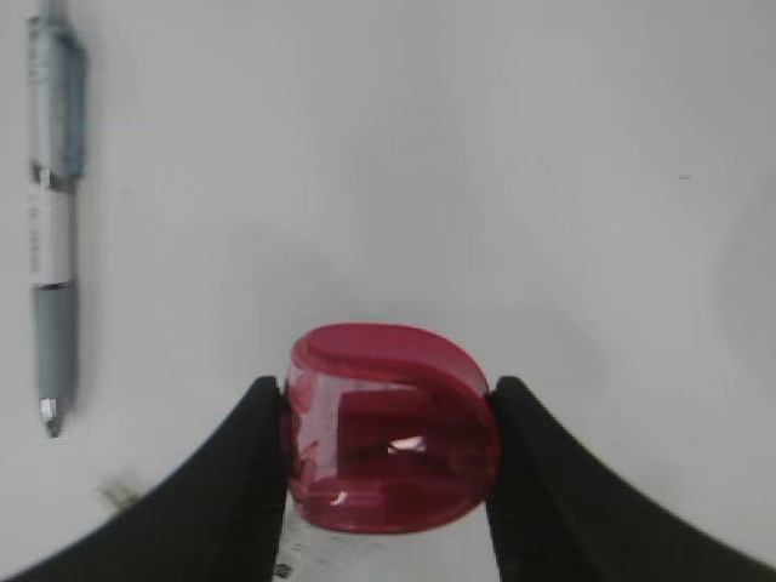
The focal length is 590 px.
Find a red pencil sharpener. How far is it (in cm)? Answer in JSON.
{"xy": [392, 435], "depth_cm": 10.4}
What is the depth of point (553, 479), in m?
0.080
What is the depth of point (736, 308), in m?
0.209
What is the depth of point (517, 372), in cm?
21.4
